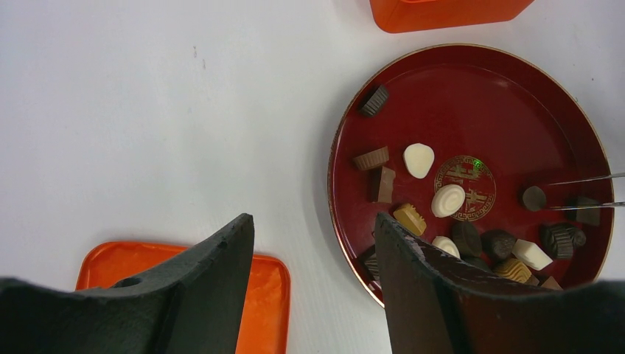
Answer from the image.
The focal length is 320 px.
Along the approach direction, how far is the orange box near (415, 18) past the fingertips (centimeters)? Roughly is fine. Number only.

26

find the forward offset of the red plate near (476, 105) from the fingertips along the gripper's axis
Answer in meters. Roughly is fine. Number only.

0.20

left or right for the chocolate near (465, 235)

right

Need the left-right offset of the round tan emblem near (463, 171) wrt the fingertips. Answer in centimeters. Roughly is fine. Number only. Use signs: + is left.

-16

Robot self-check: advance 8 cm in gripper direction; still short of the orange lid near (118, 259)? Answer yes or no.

No.

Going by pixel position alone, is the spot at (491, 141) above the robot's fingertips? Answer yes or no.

Yes.

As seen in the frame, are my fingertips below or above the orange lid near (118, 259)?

Above.

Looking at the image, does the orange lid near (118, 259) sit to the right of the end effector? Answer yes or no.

No.

